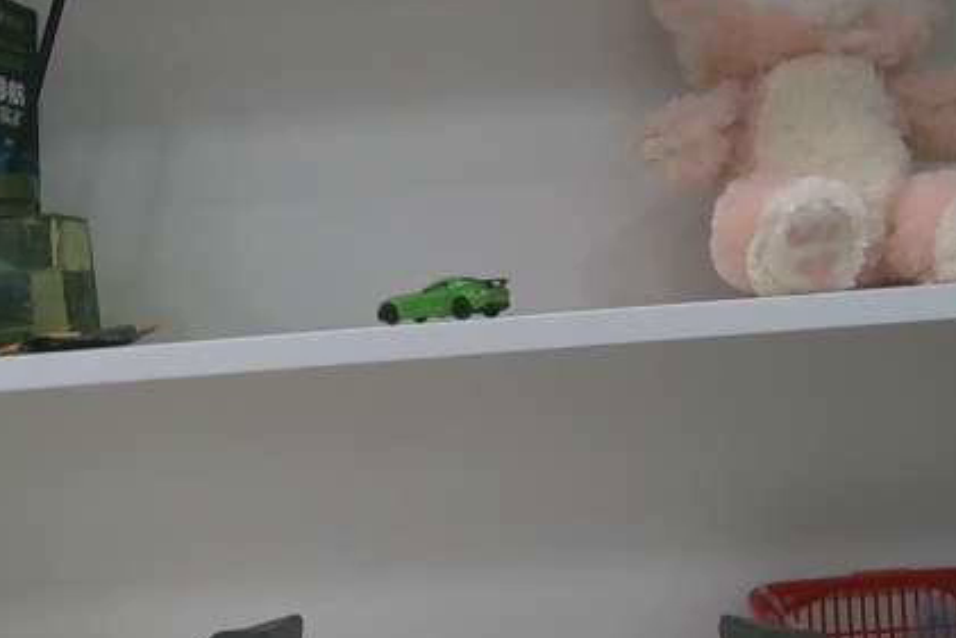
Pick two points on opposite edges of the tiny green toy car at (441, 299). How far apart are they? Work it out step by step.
Real size ~ 7.9 cm
Edge pixels: (381, 305), (510, 293)
Size in the image = sqrt((510 - 381)**2 + (305 - 293)**2) = 130 px
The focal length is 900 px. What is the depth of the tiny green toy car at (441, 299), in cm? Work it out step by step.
Depth = focal length * real size / size in the image = 900 * 7.9 / 130 = 54.7 cm
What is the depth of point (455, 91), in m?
0.68
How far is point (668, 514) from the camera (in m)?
0.72
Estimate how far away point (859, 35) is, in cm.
55.8
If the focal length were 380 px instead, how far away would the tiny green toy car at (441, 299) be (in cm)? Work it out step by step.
Depth = focal length * real size / size in the image = 380 * 7.9 / 130 = 23.1 cm
